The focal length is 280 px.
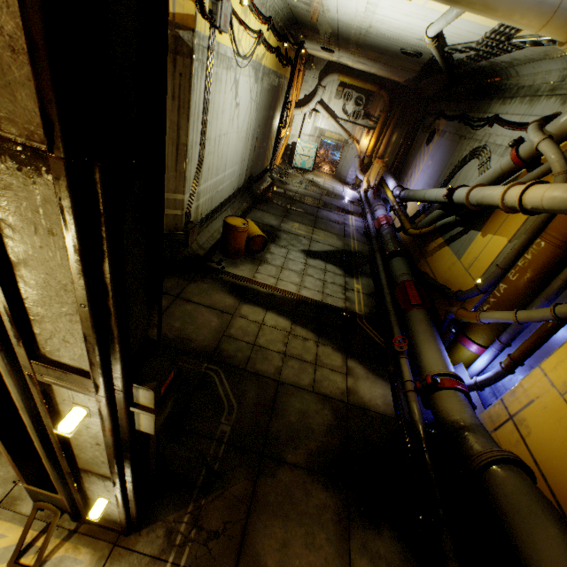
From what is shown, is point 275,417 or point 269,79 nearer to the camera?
point 275,417

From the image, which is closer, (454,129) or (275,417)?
(275,417)

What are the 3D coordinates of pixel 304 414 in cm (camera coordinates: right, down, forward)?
(40, 252, 547)

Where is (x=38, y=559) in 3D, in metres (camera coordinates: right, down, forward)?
(-2.70, 3.04, 3.12)

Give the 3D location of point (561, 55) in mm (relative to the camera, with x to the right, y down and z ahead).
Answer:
(6533, -5366, 6668)

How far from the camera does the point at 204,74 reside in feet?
20.9

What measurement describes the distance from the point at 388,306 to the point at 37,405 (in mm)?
8546

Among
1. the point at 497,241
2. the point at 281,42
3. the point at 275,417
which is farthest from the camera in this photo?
the point at 281,42

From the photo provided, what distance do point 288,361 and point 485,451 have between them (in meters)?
3.75

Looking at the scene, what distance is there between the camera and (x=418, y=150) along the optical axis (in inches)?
642

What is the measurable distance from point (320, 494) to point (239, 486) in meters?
1.27

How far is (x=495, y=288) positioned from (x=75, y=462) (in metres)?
8.17

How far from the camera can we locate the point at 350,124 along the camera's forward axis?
21016 millimetres

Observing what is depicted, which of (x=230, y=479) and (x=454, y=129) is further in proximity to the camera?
(x=454, y=129)

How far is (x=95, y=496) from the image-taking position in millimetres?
3109

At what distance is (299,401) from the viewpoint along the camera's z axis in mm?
5656

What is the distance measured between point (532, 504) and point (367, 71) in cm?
2292

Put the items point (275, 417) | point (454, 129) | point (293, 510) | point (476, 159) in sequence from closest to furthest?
1. point (293, 510)
2. point (275, 417)
3. point (476, 159)
4. point (454, 129)

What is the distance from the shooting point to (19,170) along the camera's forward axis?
45.5 inches

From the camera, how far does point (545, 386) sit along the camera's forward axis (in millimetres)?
5070

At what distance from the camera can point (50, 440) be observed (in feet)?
8.20

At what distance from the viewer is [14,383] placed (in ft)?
6.35

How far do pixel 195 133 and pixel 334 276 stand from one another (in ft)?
20.1
